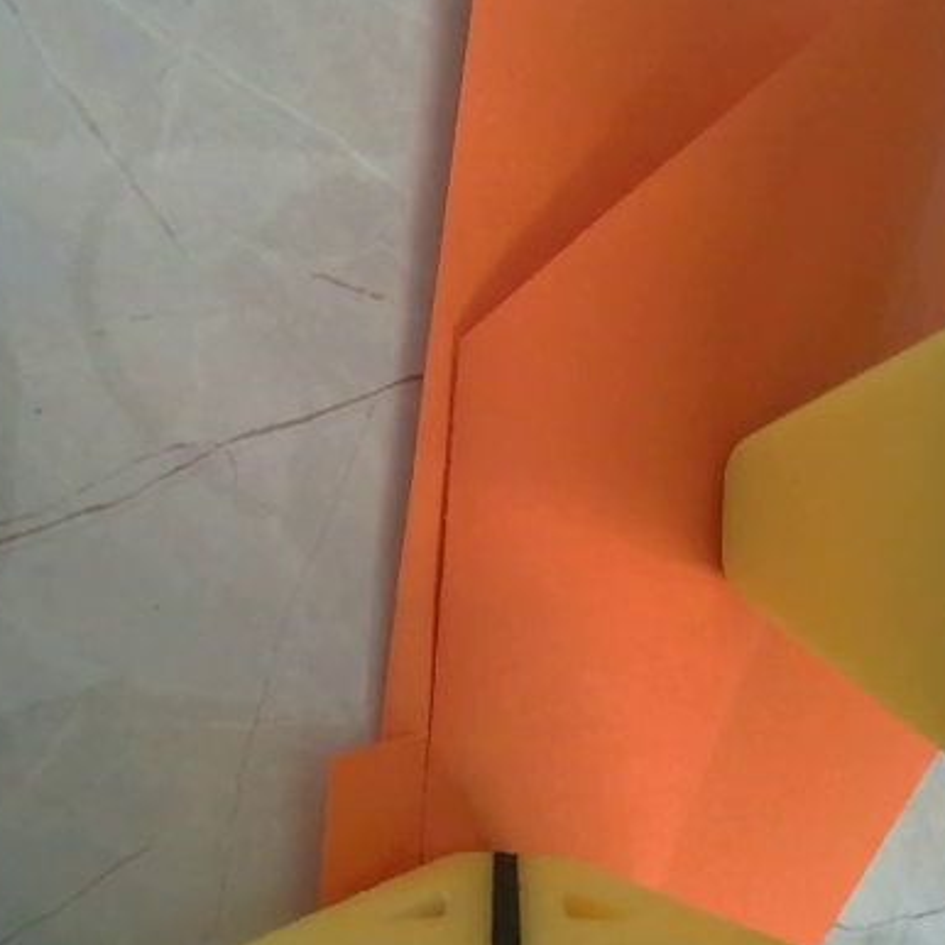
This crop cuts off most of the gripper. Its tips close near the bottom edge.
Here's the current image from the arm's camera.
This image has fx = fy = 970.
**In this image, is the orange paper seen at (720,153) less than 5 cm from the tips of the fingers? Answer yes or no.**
no

